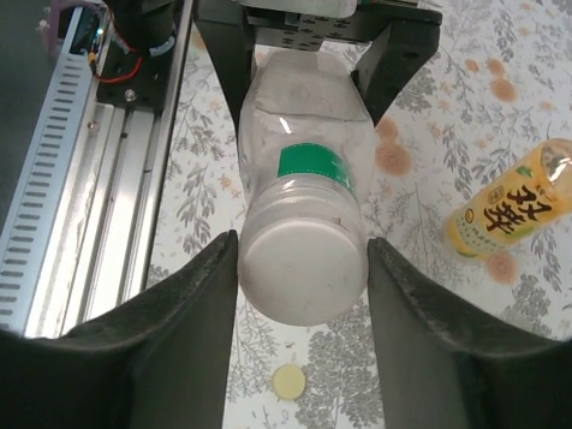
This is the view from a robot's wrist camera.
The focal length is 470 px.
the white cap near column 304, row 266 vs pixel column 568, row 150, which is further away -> pixel column 568, row 150
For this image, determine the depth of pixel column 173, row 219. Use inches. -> roughly 18.8 inches
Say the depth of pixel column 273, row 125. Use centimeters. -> roughly 18.8 centimeters
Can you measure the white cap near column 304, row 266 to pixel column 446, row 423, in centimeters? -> roughly 7.5 centimeters
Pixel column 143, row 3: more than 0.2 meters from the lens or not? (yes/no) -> yes
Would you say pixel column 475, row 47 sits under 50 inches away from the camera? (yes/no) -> yes
